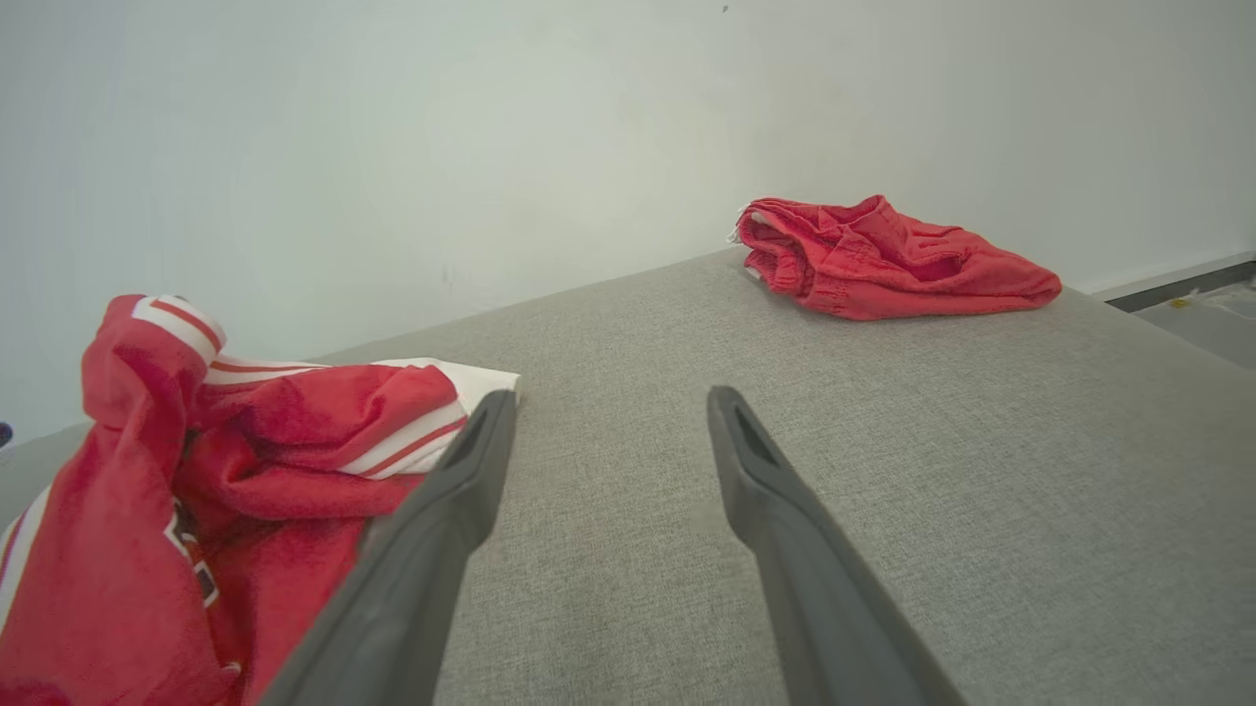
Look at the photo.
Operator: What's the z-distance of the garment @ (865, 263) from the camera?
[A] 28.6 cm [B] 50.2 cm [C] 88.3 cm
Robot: [A]
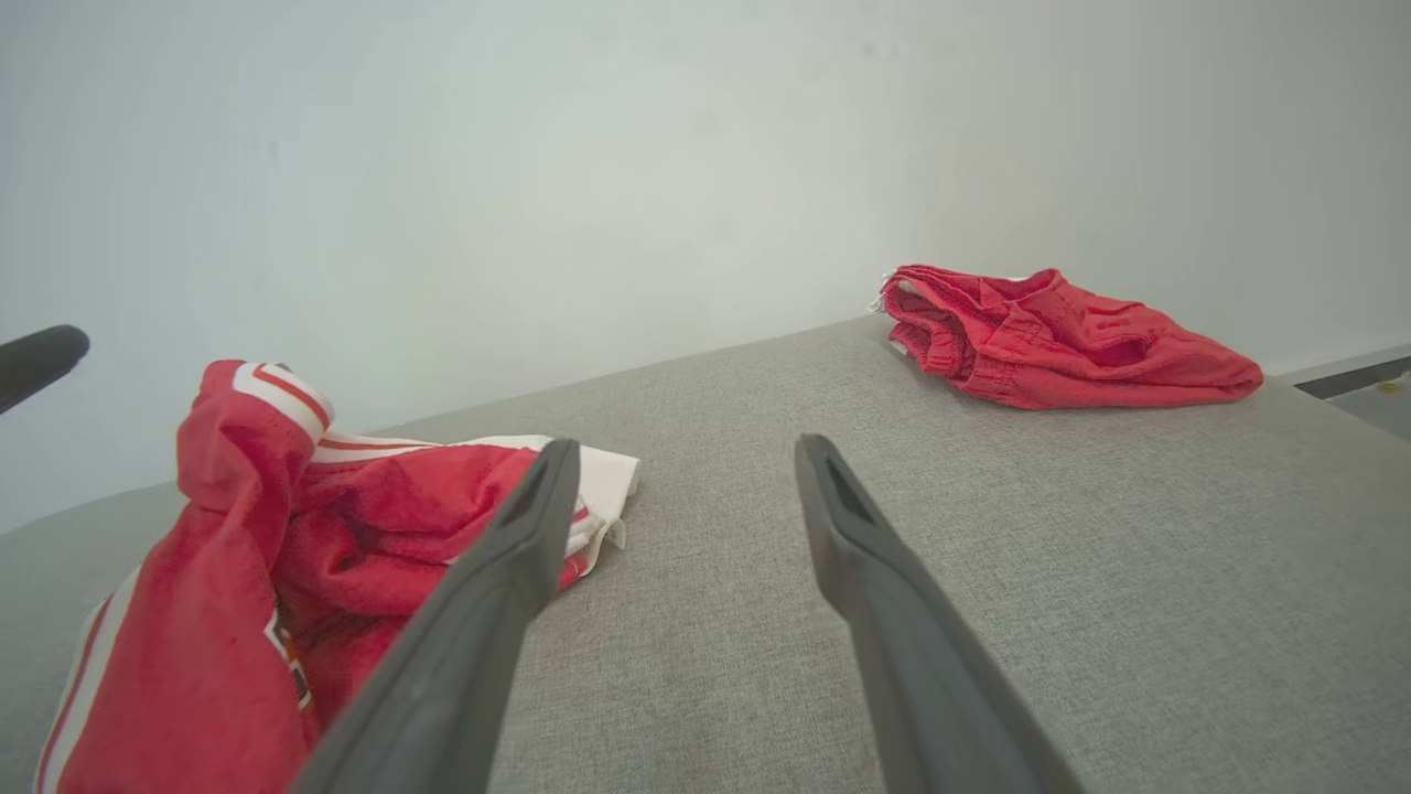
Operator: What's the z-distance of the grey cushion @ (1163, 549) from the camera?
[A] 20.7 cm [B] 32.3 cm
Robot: [A]
